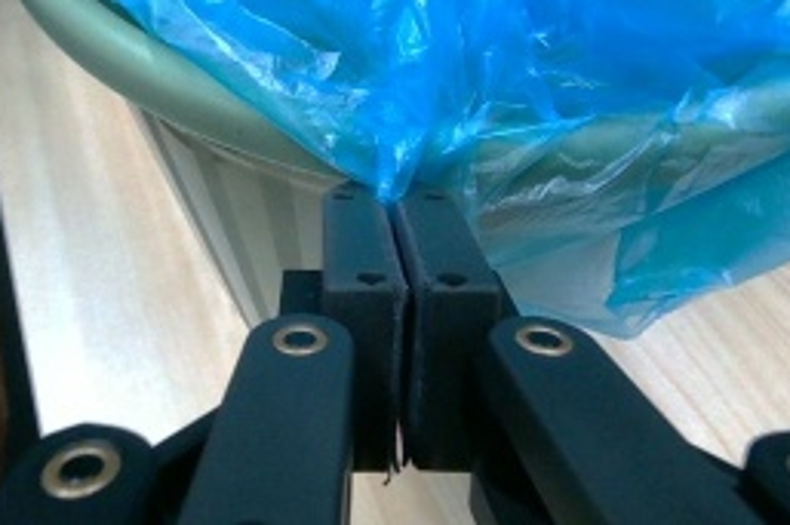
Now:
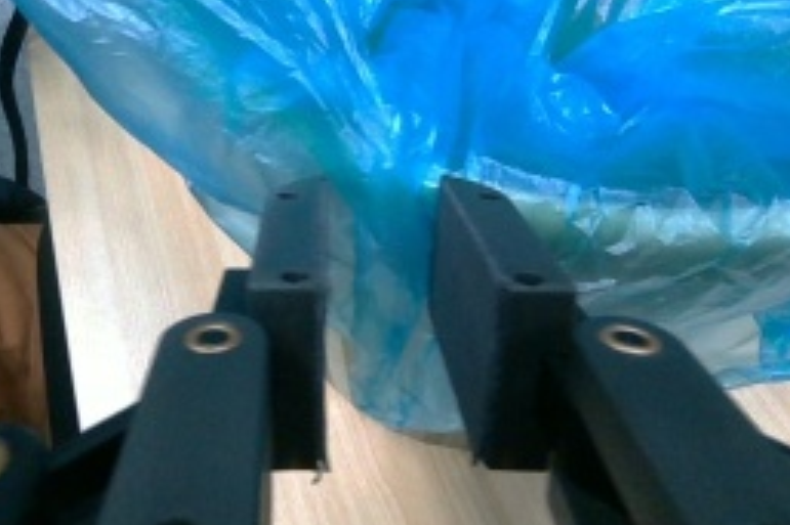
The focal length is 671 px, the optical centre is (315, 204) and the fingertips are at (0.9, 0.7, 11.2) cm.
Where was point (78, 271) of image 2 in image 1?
[27, 231]
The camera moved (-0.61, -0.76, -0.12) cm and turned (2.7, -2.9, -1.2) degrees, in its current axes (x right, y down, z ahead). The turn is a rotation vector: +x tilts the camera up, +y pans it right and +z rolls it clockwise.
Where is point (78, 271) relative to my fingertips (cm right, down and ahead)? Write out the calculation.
Same point in image 1: (27, 231)
Lens distortion: small
With the camera's turn undone = (27, 231) rotated by (-2.7, 2.9, 1.2) degrees = (65, 256)
Parallax in y = 256 − 271 = -15 px
Pixels from centre = 256 − 204 = 52 px
Depth = (focal length × move down − pixels from centre × move ahead) ÷ parallax = (671 × (-0.76) − 52 × (-0.12)) ÷ (-15) = (-509.96 − (-6.24)) ÷ (-15) = -503.72 ÷ (-15) = 33.6 cm
Right of the camera = (x − centre x) × depth ÷ focal length = (78 − 315) × 33.6 ÷ 671 = -11.9 cm
Down from the camera = (y − centre y) × depth ÷ focal length = (271 − 204) × 33.6 ÷ 671 = 3.4 cm
From the fingertips = (right, down, depth) − fingertips = (-11.9, 3.4, 33.6) − (0.9, 0.7, 11.2) = (-12.8, 2.7, 22.4) cm
Between the fingers? no
